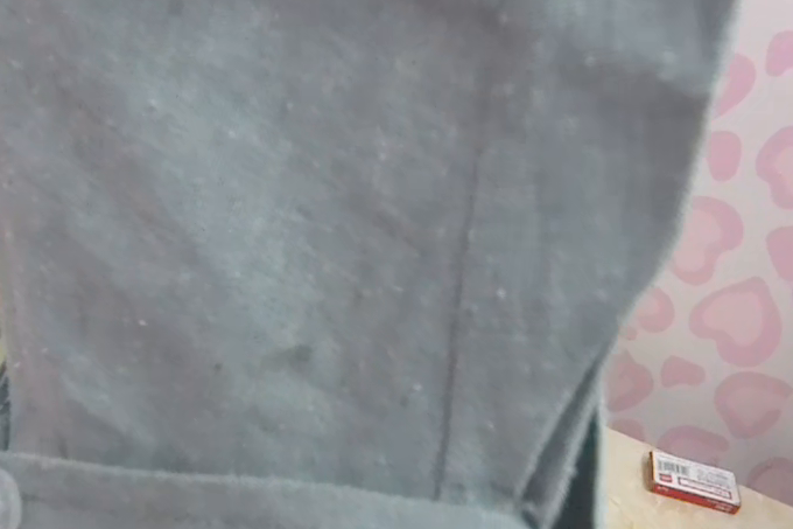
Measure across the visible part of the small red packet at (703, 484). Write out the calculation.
Actual size ≈ 7.6 cm
Opposite edges: (645, 468), (739, 494)
Size in pixels = √((739 − 645)² + (494 − 468)²) = 98 px
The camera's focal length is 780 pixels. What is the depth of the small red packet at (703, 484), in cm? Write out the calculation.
Distance from the camera = focal length × actual size / size in pixels = 780 × 7.6 / 98 = 60.5 cm
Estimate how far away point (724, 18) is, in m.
0.079
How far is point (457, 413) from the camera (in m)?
0.100
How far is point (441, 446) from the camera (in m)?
0.101
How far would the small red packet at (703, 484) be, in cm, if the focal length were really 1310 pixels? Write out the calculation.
Distance from the camera = focal length × actual size / size in pixels = 1310 × 7.6 / 98 = 101.6 cm
